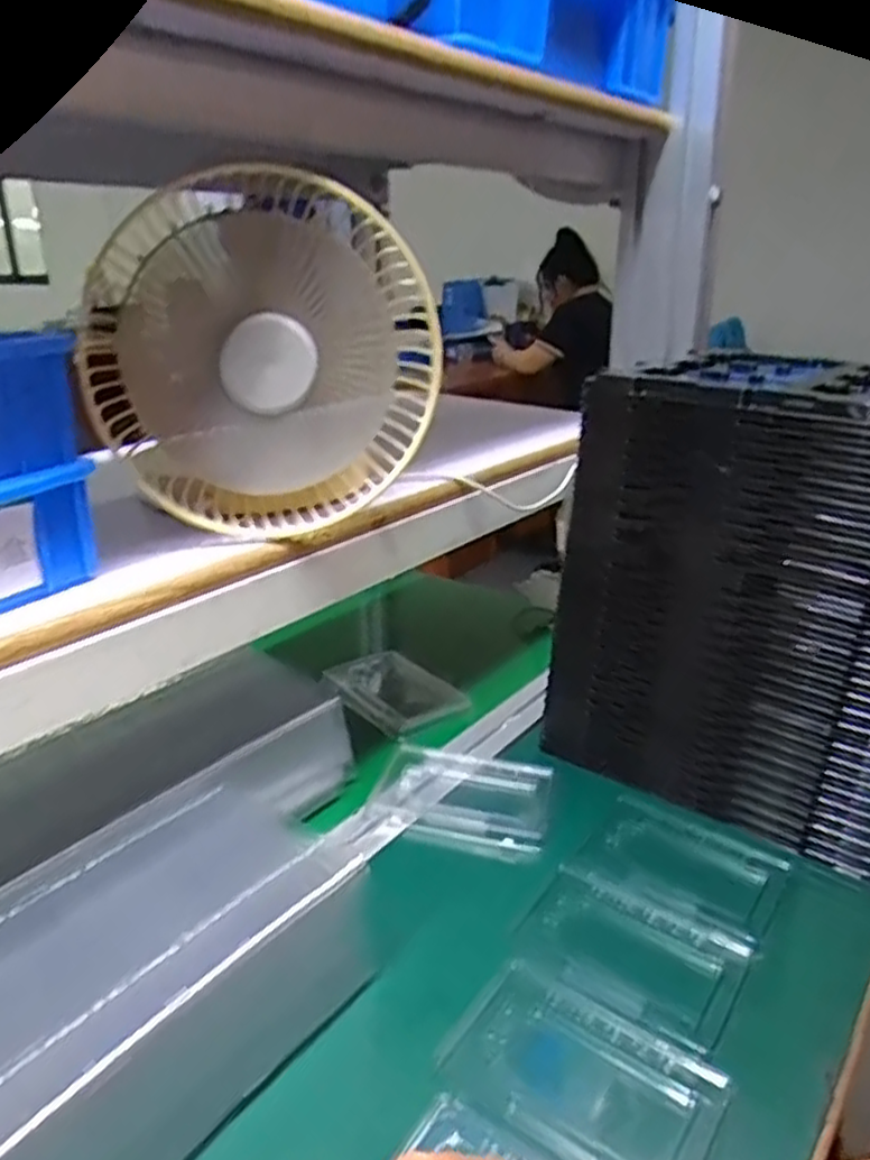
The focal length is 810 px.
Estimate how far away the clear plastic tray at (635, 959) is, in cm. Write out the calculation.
Edges: (532, 908), (736, 1000)
True size ≈ 13.4 cm
Size in the image = √((736 − 532)² + (1000 − 908)²) = 224 px
Distance = focal length × true size / size in the image = 810 × 13.4 / 224 = 48.5 cm
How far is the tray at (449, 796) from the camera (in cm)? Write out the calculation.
Edges: (374, 791), (549, 821)
True size ≈ 13.5 cm
Size in the image = √((549 − 374)² + (821 − 791)²) = 178 px
Distance = focal length × true size / size in the image = 810 × 13.5 / 178 = 61.4 cm
